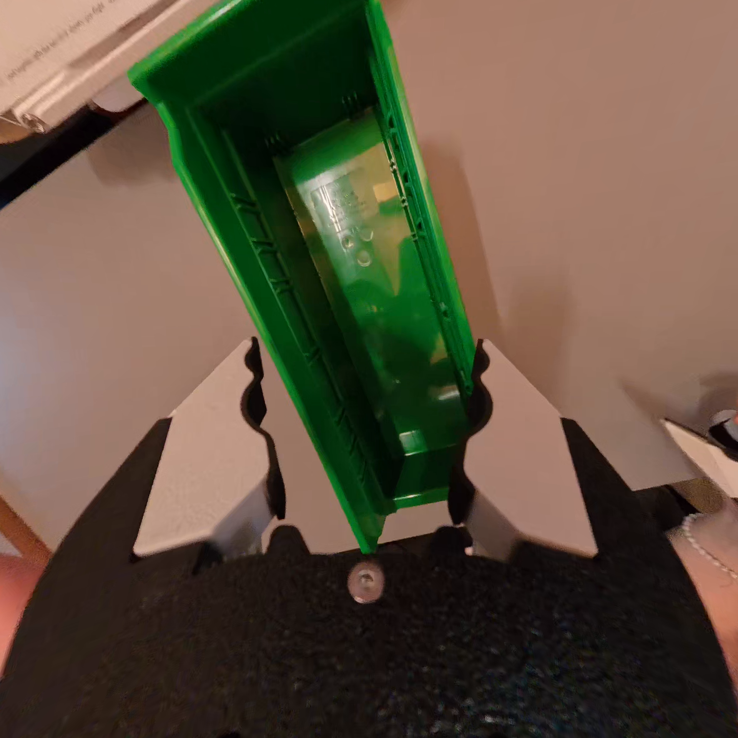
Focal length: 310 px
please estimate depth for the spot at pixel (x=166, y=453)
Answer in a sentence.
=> The z-distance from the camera to the spot at pixel (x=166, y=453) is 3 in.
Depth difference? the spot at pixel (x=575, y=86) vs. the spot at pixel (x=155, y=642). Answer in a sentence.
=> Measured from the camera, the spot at pixel (x=575, y=86) sits behind the spot at pixel (x=155, y=642) by 8 in.
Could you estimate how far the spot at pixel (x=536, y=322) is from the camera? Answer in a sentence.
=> From where the picture was taken, the spot at pixel (x=536, y=322) is about 13 in away.
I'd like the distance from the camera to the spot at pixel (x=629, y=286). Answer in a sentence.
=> Measured from the camera, the spot at pixel (x=629, y=286) is 12 in away.
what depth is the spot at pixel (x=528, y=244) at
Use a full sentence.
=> The distance between the camera and the spot at pixel (x=528, y=244) comes out to 12 in.
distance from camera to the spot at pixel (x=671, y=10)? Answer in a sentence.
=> The distance between the lens and the spot at pixel (x=671, y=10) is 9 in.
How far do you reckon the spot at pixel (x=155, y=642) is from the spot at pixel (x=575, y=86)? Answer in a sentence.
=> The actual distance between the spot at pixel (x=155, y=642) and the spot at pixel (x=575, y=86) is close to 15 in.
